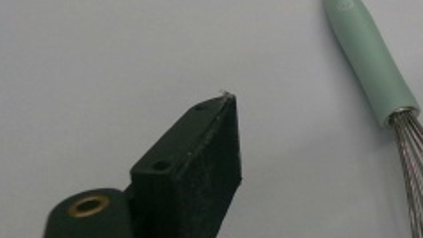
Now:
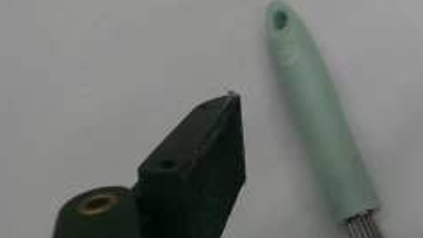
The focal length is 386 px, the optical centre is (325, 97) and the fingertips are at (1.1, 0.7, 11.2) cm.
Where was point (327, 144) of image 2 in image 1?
[374, 63]
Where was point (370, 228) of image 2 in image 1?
[413, 122]
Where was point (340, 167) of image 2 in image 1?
[385, 77]
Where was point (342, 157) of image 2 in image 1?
[386, 71]
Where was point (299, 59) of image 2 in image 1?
[354, 7]
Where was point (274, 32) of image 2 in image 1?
out of view
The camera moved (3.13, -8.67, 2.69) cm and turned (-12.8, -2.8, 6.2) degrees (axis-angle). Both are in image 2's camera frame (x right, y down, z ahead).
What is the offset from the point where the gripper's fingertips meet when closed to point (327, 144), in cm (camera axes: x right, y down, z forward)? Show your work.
In image 1: (374, 63)
Lens distortion: small
Without the rotation = (374, 63) rotated by (12.8, 2.8, -6.2) degrees = (387, -34)
Disparity in y = -34 − 144 = -178 px
Pixels from centre = -34 − 97 = -131 px
Depth = (focal length × move down − pixels from centre × move ahead) / disparity = (386 × (-8.67) − (-131) × 2.69) / (-178) = (-3346.62 − (-352.39)) / (-178) = -2994.23 / (-178) = 16.8 cm
Right of the camera = (x − centre x) × depth / focal length = (327 − 325) × 16.8 / 386 = 0.1 cm
Down from the camera = (y − centre y) × depth / focal length = (144 − 97) × 16.8 / 386 = 2.0 cm
Offset = (right, down, depth) − fingertips = (0.1, 2.0, 16.8) − (1.1, 0.7, 11.2) = (-1.0, 1.3, 5.6) cm
Between the fingers? no
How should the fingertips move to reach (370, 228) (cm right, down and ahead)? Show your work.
In image 1: (413, 122)
Lens distortion: small
Without the rotation = (413, 122) rotated by (12.8, 2.8, -6.2) degrees = (432, 24)
Disparity in y = 24 − 228 = -204 px
Pixels from centre = 24 − 97 = -73 px
Depth = (focal length × move down − pixels from centre × move ahead) / disparity = (386 × (-8.67) − (-73) × 2.69) / (-204) = (-3346.62 − (-196.37)) / (-204) = -3150.25 / (-204) = 15.4 cm
Right of the camera = (x − centre x) × depth / focal length = (370 − 325) × 15.4 / 386 = 1.8 cm
Down from the camera = (y − centre y) × depth / focal length = (228 − 97) × 15.4 / 386 = 5.2 cm
Offset = (right, down, depth) − fingertips = (1.8, 5.2, 15.4) − (1.1, 0.7, 11.2) = (0.7, 4.5, 4.2) cm
Between the fingers? no
